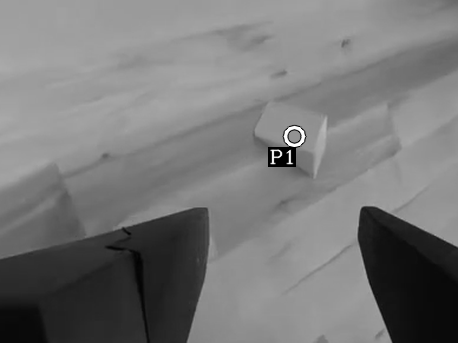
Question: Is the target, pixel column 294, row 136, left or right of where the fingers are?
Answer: Right

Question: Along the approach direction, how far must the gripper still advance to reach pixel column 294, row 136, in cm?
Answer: 14.0 cm

